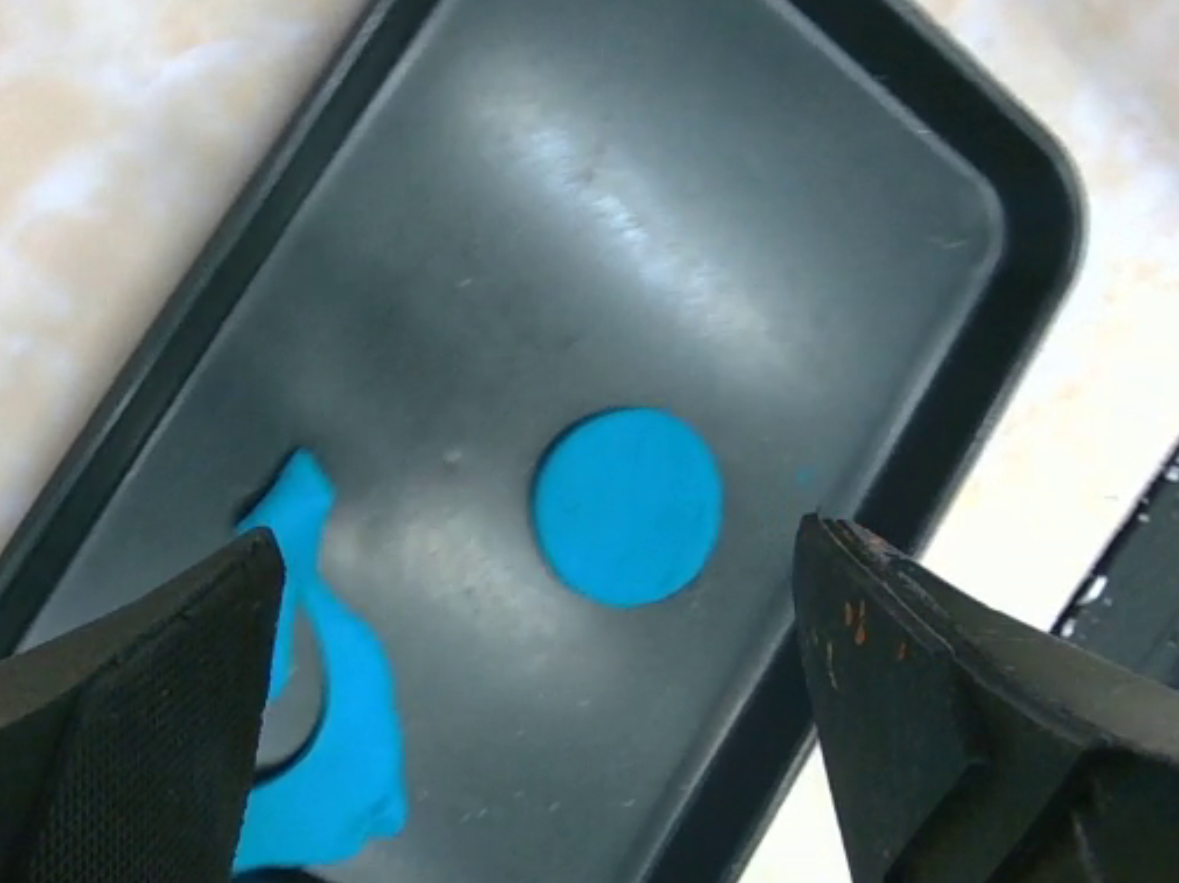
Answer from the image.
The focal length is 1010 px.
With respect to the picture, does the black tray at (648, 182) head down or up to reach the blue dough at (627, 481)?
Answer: down
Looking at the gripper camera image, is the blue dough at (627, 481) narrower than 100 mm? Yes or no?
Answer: Yes.
